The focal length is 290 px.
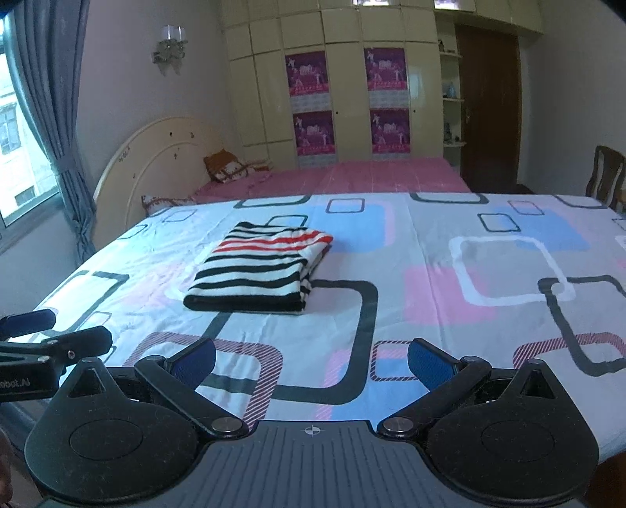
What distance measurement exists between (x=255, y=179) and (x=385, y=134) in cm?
137.3

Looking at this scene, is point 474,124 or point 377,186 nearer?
point 377,186

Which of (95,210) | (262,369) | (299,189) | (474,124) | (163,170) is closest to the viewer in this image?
(262,369)

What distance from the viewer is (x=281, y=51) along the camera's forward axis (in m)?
2.228

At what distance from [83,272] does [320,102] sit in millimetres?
2584

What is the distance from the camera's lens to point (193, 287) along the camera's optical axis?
499 millimetres

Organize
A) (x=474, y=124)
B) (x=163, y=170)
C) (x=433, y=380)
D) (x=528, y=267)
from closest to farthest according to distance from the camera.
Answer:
(x=433, y=380) < (x=528, y=267) < (x=163, y=170) < (x=474, y=124)

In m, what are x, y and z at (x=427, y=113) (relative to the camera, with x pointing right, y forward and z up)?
(1.121, 2.427, 1.528)

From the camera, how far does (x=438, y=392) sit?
67 mm

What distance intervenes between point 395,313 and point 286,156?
274.7cm

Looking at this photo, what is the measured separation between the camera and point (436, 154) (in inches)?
104.00

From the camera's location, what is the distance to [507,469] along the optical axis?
35mm

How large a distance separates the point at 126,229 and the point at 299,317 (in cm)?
136.2

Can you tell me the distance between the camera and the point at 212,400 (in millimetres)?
326

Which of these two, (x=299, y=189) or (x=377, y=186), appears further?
(x=299, y=189)

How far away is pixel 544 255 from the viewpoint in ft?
1.631

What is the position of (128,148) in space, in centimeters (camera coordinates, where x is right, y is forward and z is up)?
(-103.7, 128.9, 67.2)

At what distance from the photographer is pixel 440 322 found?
0.400m

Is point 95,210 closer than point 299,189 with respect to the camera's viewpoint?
Yes

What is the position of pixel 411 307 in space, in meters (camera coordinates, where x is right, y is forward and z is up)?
(0.152, 0.437, -0.060)

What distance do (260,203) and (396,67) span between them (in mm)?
2328

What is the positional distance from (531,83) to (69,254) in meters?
4.430

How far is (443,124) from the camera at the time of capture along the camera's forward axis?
2713 mm
